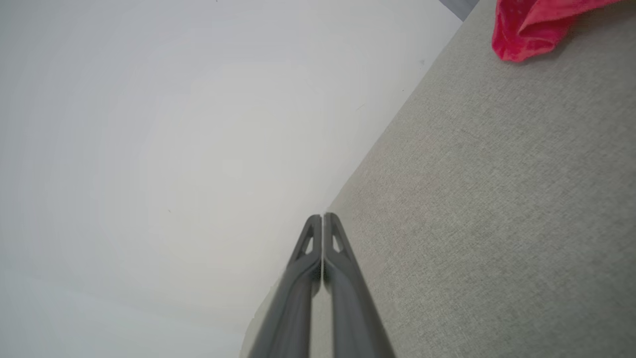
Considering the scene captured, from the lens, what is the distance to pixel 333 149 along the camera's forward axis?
0.612 meters

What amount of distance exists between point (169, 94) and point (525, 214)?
613mm

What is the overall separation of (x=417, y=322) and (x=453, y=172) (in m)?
0.129

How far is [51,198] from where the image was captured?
1.928 feet

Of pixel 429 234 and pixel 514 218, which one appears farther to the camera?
pixel 429 234

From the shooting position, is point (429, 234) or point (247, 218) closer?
point (429, 234)

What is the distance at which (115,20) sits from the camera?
44.1 cm

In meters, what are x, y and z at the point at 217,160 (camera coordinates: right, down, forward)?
(-0.245, -0.045, 0.602)

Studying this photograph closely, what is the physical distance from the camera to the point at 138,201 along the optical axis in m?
0.631

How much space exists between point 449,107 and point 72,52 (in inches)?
26.56

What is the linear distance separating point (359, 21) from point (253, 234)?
23.50 inches

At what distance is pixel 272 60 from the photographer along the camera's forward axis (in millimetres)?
507

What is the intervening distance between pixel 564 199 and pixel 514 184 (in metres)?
0.031

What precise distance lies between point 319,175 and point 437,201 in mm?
438

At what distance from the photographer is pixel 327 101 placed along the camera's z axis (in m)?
0.556

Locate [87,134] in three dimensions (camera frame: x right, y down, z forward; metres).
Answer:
(-0.514, -0.102, 0.530)

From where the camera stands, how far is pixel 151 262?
28.93 inches

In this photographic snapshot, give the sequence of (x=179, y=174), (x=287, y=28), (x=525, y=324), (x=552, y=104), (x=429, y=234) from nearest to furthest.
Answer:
(x=525, y=324)
(x=552, y=104)
(x=429, y=234)
(x=287, y=28)
(x=179, y=174)

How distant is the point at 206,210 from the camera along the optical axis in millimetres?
666

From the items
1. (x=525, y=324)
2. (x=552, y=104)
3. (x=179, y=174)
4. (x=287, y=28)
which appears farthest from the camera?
(x=179, y=174)

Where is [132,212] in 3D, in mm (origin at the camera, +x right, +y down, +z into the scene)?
(-493, 89, 646)

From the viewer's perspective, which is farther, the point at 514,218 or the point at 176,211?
the point at 176,211

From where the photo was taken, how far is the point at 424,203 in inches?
9.19
